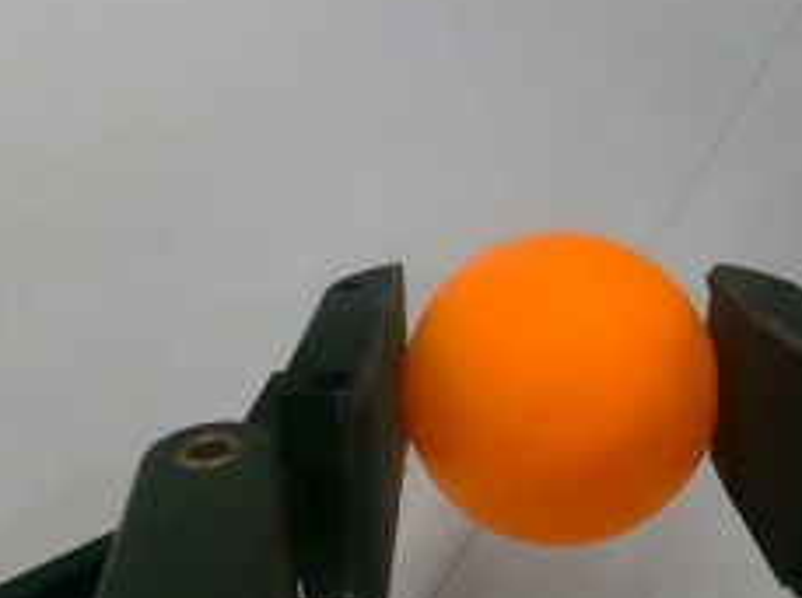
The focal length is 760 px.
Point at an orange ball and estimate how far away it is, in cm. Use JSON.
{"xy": [562, 382], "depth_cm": 8.1}
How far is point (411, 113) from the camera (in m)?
0.204
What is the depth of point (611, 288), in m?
0.086
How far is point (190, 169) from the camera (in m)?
0.181
